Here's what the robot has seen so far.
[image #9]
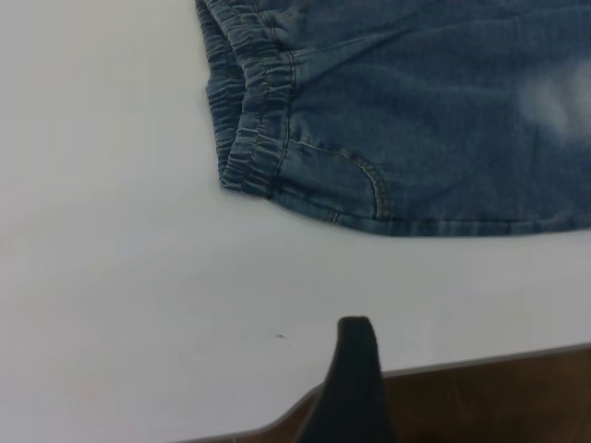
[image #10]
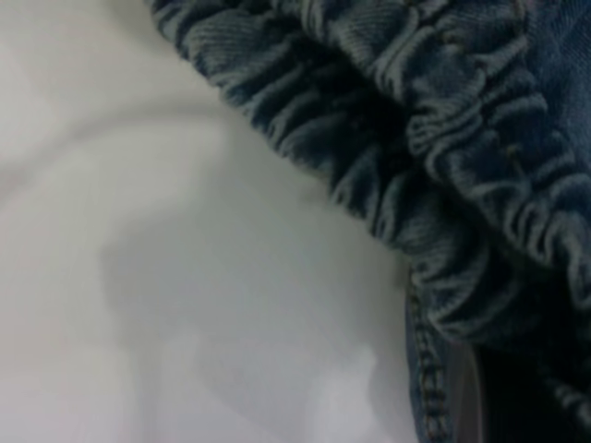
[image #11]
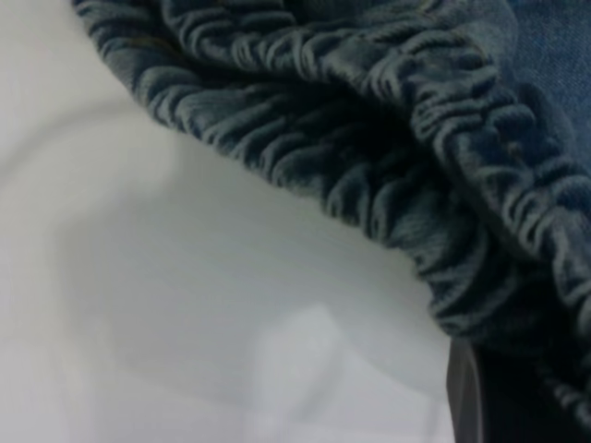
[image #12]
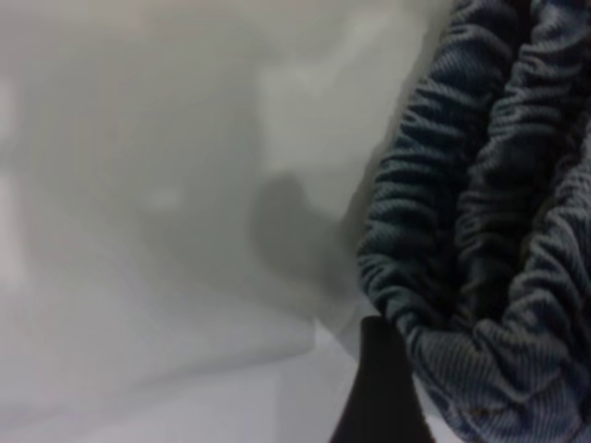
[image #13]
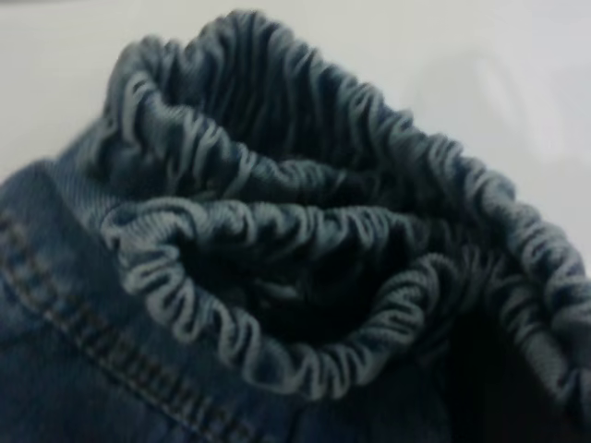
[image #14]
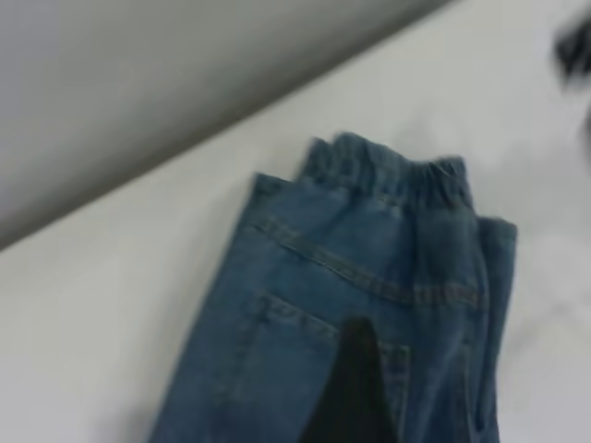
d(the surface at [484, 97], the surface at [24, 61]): 398 millimeters
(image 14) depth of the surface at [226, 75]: 509 millimeters
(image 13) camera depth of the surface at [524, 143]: 298 millimeters
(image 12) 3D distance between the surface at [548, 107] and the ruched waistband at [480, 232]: 35 millimeters
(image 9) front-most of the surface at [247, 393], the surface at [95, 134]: The surface at [247, 393]
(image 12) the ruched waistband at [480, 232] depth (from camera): 143 millimeters
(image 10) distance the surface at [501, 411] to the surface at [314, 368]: 80 millimeters
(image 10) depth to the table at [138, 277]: 151 millimeters
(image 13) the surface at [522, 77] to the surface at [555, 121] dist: 31 millimeters
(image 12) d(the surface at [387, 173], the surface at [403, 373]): 63 millimeters
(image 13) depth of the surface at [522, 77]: 320 millimeters
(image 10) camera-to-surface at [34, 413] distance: 153 millimeters
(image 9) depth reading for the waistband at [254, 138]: 458 millimeters
